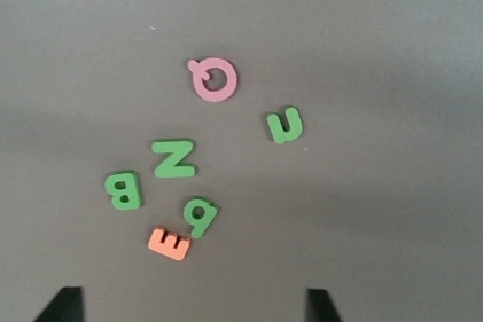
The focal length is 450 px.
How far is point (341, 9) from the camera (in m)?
0.318
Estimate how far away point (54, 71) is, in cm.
34.1
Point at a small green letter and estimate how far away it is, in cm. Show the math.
Location: (199, 212)
Endpoints: (185, 207), (209, 225)
Size in the image = √((209 − 185)² + (225 − 207)²) = 30 px
Physical size ≈ 2.4 cm
Distance from the camera = focal length × physical size / size in the image = 450 × 2.4 / 30 = 36.0 cm
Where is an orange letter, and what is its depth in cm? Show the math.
Location: (168, 244)
Endpoints: (152, 236), (186, 251)
Size in the image = √((186 − 152)² + (251 − 236)²) = 37 px
Physical size ≈ 3.2 cm
Distance from the camera = focal length × physical size / size in the image = 450 × 3.2 / 37 = 38.9 cm
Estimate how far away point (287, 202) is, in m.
0.362
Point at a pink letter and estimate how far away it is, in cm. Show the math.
Location: (199, 67)
Endpoints: (210, 57), (216, 101)
Size in the image = √((216 − 210)² + (101 − 57)²) = 44 px
Physical size ≈ 3.2 cm
Distance from the camera = focal length × physical size / size in the image = 450 × 3.2 / 44 = 32.7 cm
